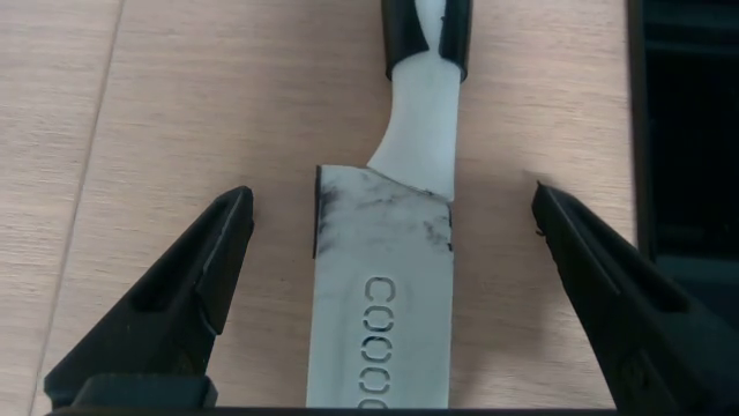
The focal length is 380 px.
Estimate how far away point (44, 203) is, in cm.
13.5
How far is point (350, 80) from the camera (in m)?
0.145
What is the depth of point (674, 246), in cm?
12.7
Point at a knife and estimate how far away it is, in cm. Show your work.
Pixel: (387, 272)
Edge pixels: (315, 199), (451, 207)
Span in pixels = √((451 - 315)² + (207 - 199)²) = 136 px
Physical span ≈ 4.2 cm
Depth = focal length × physical span / span in pixels = 380 × 4.2 / 136 = 11.7 cm
